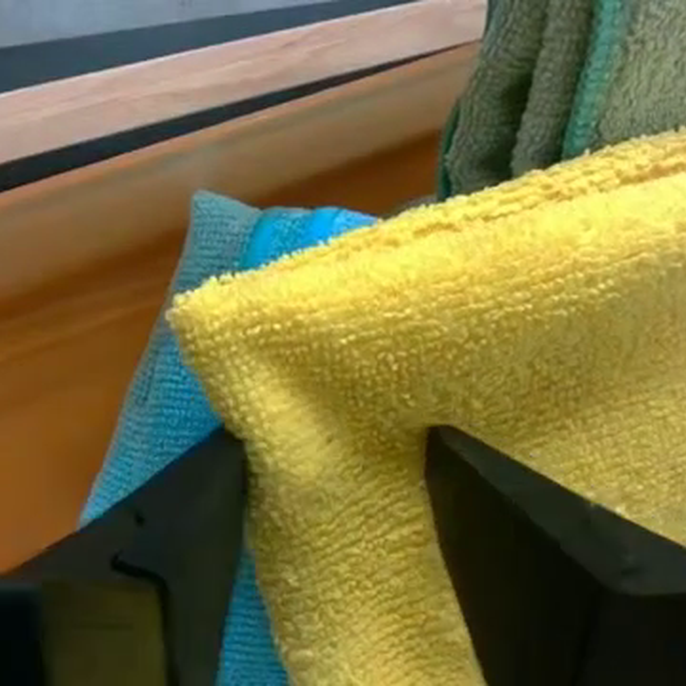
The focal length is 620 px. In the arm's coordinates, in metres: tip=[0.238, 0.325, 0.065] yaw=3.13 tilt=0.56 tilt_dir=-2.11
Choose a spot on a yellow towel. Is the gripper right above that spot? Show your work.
Yellow towel: at (622, 313)
Where the gripper would land: (347, 455)
Offset right in the image ≈ 0.040 m
Offset up in the image ≈ 0.022 m
Image right, in the arm's axes = (cos(yaw), sin(yaw)) = (cos(3.13), sin(3.13)) = (-1.000, 0.012)
Image up, in the arm's axes = (-sin(yaw), cos(yaw)) = (-0.012, -1.000)
Move = offset right × image right + offset up × image up = 0.040 × (-1.000, 0.012) + 0.022 × (-0.012, -1.000) = (-0.040, -0.022) m
New position = tip + move = (0.238, 0.325) + (-0.040, -0.022) = (0.198, 0.303) m
Distance to move = √((-0.040)² + (-0.022)²) = 0.046 m
Lined up (within 0.02 m)? 0.046 ≥ 0.02, so no
